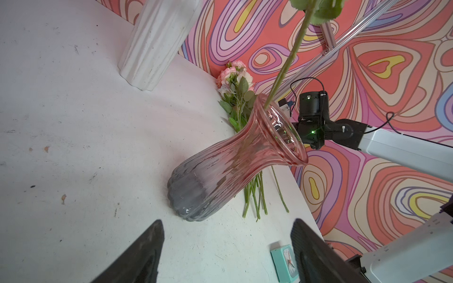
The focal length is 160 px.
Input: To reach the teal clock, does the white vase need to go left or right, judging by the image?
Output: right
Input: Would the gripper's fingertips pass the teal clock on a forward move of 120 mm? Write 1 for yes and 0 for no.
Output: 0
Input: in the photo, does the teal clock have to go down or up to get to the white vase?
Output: up
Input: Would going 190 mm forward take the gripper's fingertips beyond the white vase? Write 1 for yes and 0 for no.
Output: 0
